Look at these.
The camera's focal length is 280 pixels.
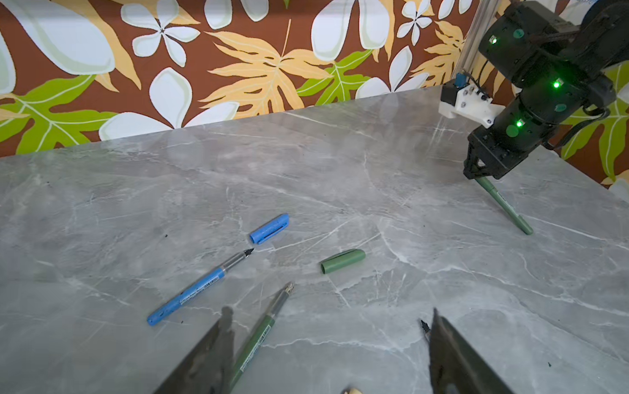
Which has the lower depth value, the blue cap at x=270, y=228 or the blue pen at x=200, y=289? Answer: blue pen
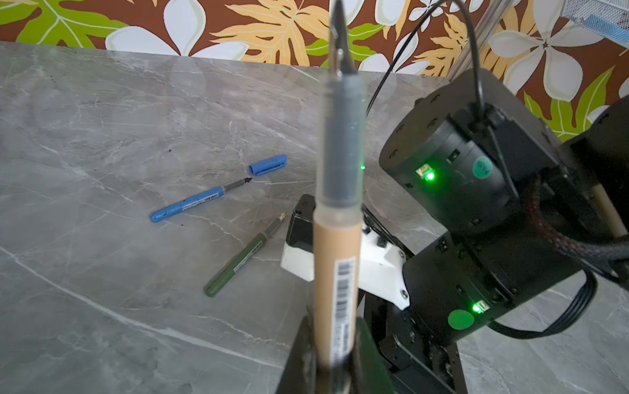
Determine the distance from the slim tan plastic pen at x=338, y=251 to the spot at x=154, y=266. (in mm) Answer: 293
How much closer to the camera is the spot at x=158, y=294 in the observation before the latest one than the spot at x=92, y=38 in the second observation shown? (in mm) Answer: 128
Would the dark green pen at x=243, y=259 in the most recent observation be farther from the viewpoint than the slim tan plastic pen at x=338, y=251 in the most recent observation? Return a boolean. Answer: true
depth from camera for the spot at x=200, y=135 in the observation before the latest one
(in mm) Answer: 517
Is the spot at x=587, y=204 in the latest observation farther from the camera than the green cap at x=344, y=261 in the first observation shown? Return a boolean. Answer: false
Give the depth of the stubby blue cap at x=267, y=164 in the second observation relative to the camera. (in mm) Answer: 405
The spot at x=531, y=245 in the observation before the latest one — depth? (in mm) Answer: 404
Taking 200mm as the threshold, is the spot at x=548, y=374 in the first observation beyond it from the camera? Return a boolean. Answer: true
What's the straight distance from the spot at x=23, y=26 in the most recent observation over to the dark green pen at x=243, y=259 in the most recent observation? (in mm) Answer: 459
